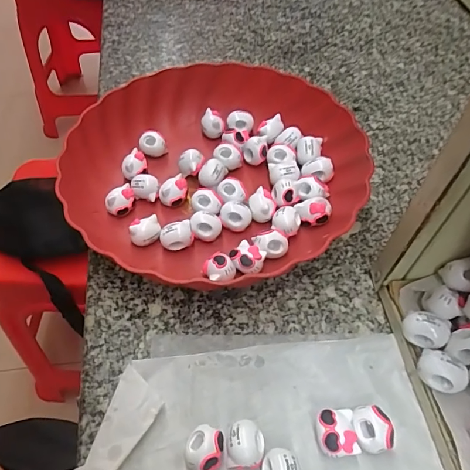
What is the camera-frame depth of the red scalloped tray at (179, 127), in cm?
34.9
